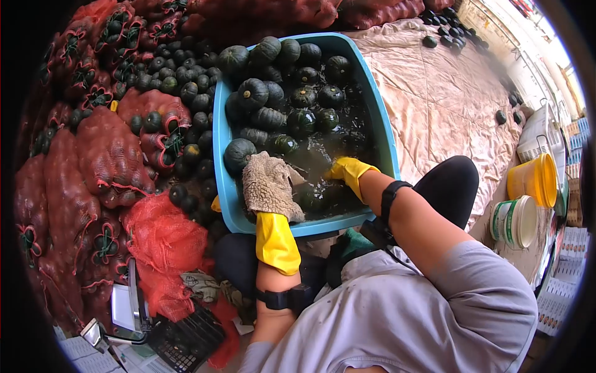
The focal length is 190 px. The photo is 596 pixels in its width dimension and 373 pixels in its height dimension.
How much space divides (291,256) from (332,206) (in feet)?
0.718

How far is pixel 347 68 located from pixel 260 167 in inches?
16.12

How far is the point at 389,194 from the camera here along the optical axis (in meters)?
0.304

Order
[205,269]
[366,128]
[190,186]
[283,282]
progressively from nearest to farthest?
[283,282], [366,128], [205,269], [190,186]

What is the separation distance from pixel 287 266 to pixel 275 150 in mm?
324

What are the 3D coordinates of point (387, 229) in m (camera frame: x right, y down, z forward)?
(0.145, 0.081, 0.306)

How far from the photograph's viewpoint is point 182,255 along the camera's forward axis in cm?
61.0

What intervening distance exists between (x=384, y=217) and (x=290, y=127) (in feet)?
1.169

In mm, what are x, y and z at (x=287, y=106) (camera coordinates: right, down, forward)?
(-50, -231, 543)

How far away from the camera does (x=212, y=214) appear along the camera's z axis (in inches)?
27.70

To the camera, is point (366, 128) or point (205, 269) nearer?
point (366, 128)

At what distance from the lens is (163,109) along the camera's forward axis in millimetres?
638

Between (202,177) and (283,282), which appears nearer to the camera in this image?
(283,282)

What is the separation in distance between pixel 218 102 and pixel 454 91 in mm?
1152

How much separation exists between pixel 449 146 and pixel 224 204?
0.954 m

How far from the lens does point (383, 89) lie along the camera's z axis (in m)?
0.741

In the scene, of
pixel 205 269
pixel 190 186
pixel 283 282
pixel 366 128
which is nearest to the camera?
pixel 283 282

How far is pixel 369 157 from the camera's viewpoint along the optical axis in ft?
1.661

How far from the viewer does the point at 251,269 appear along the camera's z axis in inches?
13.37

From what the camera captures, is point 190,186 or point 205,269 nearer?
point 205,269

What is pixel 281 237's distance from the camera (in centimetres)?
33.3

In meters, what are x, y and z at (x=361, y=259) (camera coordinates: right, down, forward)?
(0.122, 0.164, 0.375)

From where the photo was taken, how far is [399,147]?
728mm
